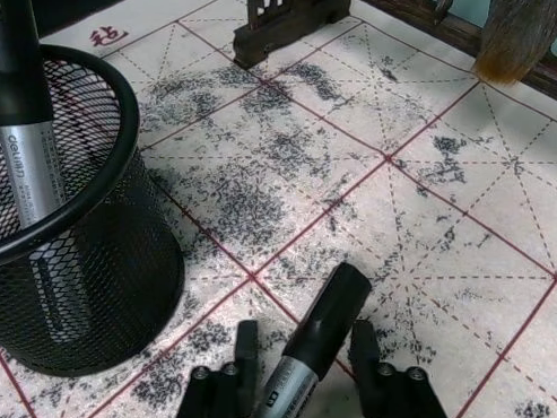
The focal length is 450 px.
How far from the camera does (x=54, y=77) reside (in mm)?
157

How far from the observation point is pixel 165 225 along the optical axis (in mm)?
186

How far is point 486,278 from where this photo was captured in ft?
0.655

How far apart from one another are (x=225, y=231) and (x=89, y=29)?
206 mm

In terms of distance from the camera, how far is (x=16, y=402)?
0.571ft

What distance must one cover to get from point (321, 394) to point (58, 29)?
0.305 meters

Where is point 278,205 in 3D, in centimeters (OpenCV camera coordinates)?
(0.0, -0.2, 22.4)

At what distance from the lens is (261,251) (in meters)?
0.210

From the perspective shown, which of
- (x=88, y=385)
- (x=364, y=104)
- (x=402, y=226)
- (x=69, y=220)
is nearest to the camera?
(x=69, y=220)

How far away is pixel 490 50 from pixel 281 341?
0.490 ft

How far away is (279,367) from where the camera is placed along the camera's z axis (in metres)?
0.167

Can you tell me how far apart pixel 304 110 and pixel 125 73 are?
0.398 feet

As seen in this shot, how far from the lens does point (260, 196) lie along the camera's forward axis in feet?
0.747

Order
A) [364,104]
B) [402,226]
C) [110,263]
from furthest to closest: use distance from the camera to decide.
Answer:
[364,104] → [402,226] → [110,263]

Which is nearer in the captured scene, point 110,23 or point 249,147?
point 249,147

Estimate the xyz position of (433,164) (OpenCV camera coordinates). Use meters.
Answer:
(0.084, -0.024, 0.239)

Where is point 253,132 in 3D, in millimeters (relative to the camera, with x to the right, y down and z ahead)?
(-14, -44, 254)

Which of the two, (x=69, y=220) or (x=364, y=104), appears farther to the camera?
(x=364, y=104)

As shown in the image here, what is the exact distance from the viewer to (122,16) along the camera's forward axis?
12.88 inches

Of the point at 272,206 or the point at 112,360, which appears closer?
the point at 112,360

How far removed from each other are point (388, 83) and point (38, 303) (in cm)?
22.9

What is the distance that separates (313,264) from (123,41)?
0.712 feet

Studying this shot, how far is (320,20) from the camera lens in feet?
1.007
